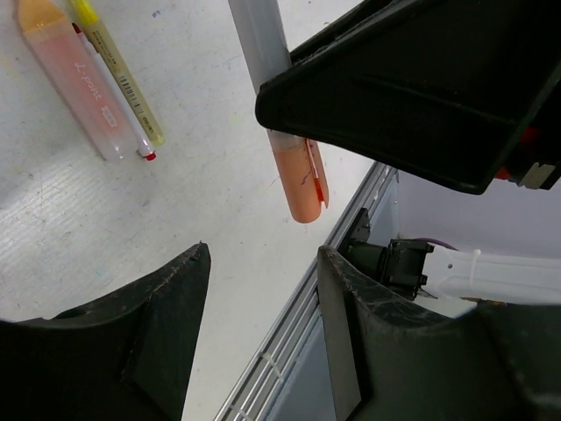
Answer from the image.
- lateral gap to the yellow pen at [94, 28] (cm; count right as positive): -10
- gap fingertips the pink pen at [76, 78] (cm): 14
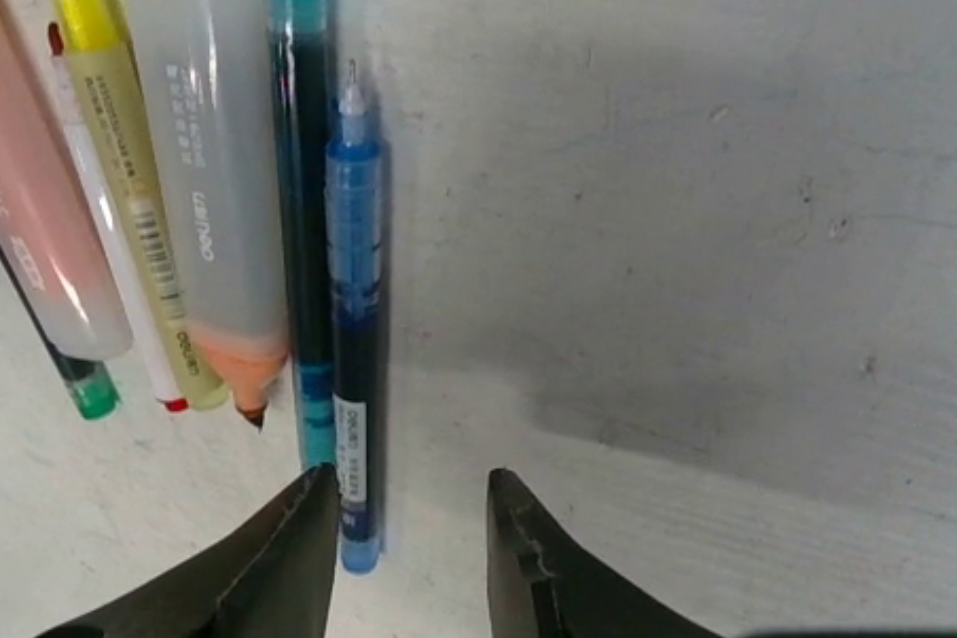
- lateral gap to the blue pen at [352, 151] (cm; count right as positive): -1
